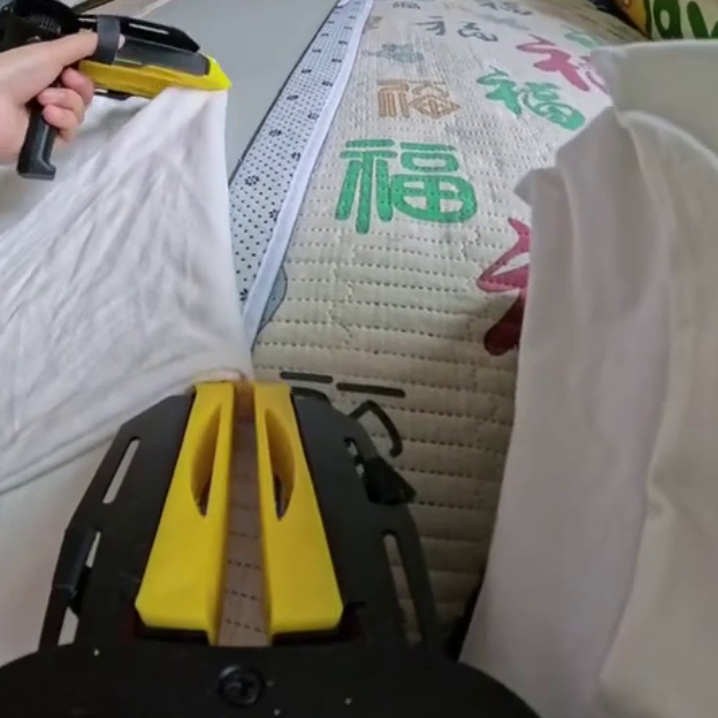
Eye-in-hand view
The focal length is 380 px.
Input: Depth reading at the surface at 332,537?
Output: 7.0 centimetres
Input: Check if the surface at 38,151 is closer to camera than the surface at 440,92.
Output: yes
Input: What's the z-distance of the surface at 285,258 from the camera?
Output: 23.2 centimetres
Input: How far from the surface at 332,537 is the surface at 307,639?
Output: 2.1 centimetres
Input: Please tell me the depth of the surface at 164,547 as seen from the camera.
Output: 5.9 centimetres
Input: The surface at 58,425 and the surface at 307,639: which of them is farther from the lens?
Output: the surface at 58,425
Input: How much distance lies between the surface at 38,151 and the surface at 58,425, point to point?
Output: 23.5 centimetres
